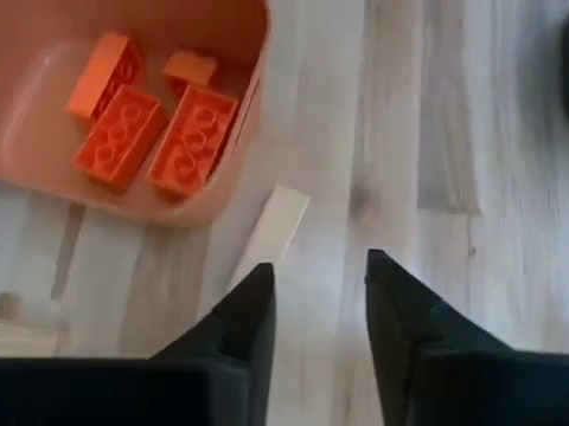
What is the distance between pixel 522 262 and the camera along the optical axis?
0.788 feet

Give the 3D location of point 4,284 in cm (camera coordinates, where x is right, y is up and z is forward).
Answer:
(-18.7, -4.8, 24.5)

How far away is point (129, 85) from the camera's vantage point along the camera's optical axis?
0.828ft

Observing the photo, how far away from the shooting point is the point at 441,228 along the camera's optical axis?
0.812ft

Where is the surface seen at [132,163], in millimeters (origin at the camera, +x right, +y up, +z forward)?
(-100, 32, 248)

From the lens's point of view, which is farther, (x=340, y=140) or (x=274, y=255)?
(x=340, y=140)

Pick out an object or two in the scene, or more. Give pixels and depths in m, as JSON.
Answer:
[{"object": "orange tray", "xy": [224, 71], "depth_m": 0.265}, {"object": "wood block", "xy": [272, 231], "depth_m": 0.250}]

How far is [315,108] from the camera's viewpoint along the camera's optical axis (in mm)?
274

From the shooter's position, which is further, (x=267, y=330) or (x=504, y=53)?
(x=504, y=53)

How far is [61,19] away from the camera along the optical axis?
27.3 centimetres

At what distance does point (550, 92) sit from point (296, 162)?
0.181 meters

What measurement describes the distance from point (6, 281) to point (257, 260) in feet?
0.555

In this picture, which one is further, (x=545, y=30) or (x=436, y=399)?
(x=545, y=30)

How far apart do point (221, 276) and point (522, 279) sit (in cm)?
18.3

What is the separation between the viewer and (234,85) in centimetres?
26.8

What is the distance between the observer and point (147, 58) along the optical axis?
281mm

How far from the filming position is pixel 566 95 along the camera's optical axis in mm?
270

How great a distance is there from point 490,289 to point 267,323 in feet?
0.685
